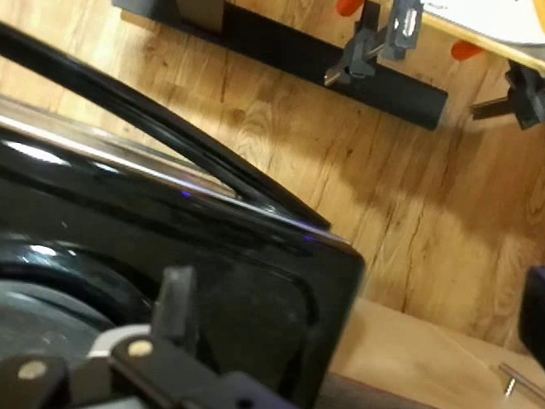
Relative to the camera, the spot at <283, 82> sits at a depth of 4 ft.
The spot at <497, 155> appears at a camera distance of 4 ft.
Of the spot at <355, 64> and the spot at <419, 176>, the one nearer the lens is the spot at <355, 64>.
In camera coordinates, the spot at <68, 147> has a depth of 1 ft.
The straight-line distance between the spot at <497, 155> and the spot at <355, 64> is 3 ft.
Measured in 3D, the distance from the spot at <463, 157> to the spot at <68, 147> is 3 ft.
